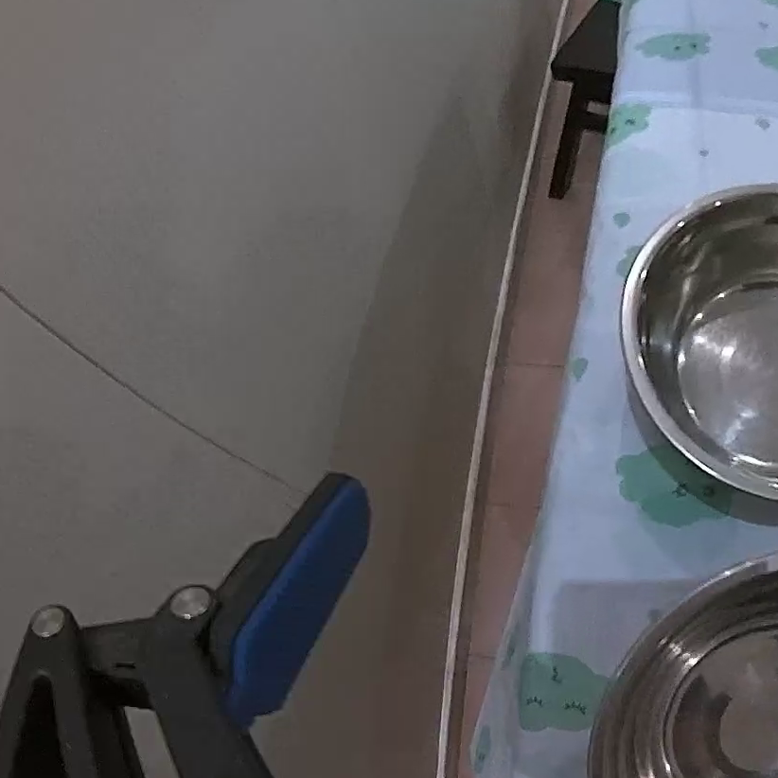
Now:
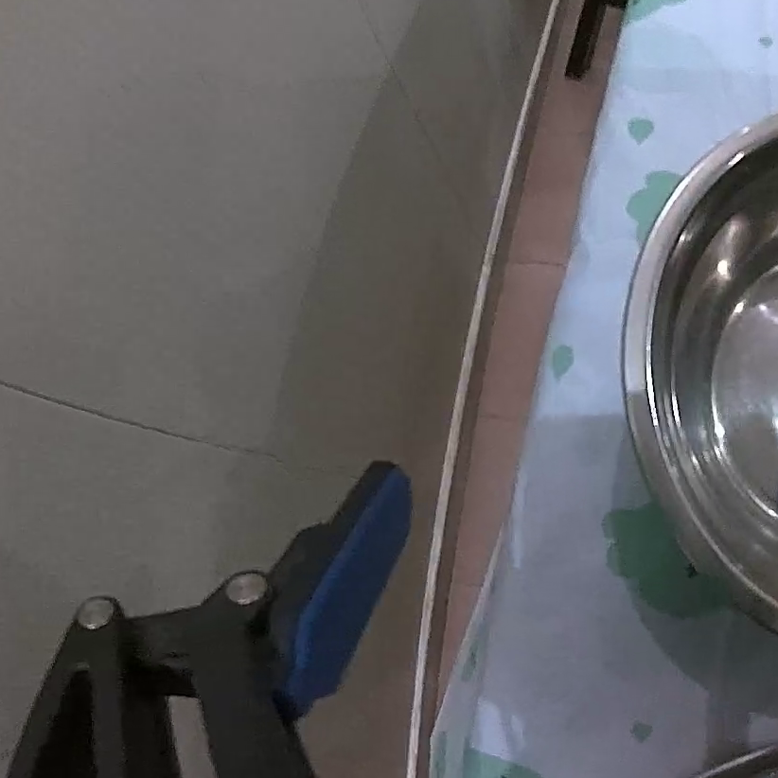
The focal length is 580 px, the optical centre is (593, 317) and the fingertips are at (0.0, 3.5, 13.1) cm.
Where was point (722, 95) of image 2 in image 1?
[674, 192]
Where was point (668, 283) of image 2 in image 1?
[643, 312]
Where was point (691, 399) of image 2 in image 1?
[667, 377]
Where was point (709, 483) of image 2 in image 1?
[683, 427]
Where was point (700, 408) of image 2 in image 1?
[674, 385]
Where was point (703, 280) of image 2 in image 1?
[668, 308]
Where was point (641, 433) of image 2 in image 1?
[640, 399]
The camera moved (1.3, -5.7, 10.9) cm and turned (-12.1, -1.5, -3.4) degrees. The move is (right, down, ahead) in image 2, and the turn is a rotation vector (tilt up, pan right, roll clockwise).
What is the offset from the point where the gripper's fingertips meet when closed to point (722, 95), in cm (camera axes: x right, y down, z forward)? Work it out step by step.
Match in image 1: (674, 192)
Lens distortion: too large to triangulate
Depth: about 24.5 cm
Right of the camera: about 5.8 cm
Down from the camera: about -10.1 cm
Offset = (right, down, depth) - fingertips = (5.8, -10.1, 24.5) - (0.0, 3.5, 13.1) = (5.8, -13.6, 11.4) cm
Between the fingers? no
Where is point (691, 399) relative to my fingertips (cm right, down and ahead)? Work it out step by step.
Match in image 1: (667, 377)
Lens distortion: small
Without the rotation = (667, 377) rotated by (12.1, 1.5, 3.4) degrees = (682, 259)
Disparity in y = 259 - 399 = -140 px
Pixels from centre = 259 - 317 = -58 px
Depth = (focal length * move down - pixels from centre * move ahead) / disparity = (580 * (-5.7) - (-58) * 10.9) / (-140) = (-3306 - (-632.2)) / (-140) = -2673.8 / (-140) = 19.1 cm
Right of the camera = (x - centre x) * depth / focal length = (691 - 593) * 19.1 / 580 = 3.2 cm
Down from the camera = (y - centre y) * depth / focal length = (399 - 317) * 19.1 / 580 = 2.7 cm
Offset = (right, down, depth) - fingertips = (3.2, 2.7, 19.1) - (0.0, 3.5, 13.1) = (3.2, -0.8, 6.0) cm
Between the fingers? no
